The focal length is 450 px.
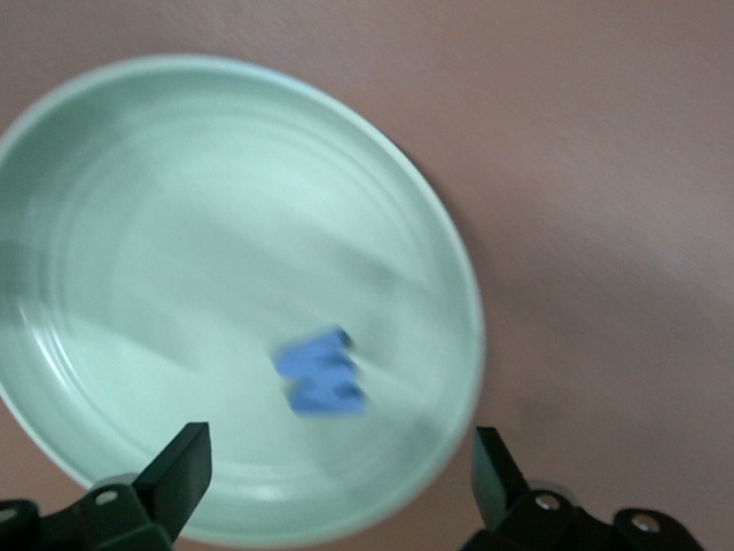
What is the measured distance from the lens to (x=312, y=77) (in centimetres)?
16.2

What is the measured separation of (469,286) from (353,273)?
1.94 inches

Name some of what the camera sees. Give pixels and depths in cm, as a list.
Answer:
- blue letter [321, 373]: 18.8 cm
- mint green plate [138, 208]: 17.9 cm

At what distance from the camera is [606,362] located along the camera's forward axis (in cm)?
18.7

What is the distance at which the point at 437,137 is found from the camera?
0.164 metres

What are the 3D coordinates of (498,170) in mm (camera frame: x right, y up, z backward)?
(48, 41, -166)

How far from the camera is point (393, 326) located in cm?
18.6

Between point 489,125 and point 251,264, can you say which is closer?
point 489,125

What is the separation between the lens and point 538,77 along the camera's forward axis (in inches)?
6.11

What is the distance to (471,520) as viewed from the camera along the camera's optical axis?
0.720 feet

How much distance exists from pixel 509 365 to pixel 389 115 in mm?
114

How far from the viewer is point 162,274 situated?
0.614 feet

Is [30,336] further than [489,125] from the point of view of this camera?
Yes

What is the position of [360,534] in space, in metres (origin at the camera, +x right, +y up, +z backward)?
(-0.005, -0.131, -0.228)

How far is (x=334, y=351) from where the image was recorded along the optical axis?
0.186 meters

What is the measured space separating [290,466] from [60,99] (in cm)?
17.4

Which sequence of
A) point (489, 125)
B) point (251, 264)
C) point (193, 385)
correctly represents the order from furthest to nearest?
1. point (193, 385)
2. point (251, 264)
3. point (489, 125)

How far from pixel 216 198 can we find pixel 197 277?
35 millimetres
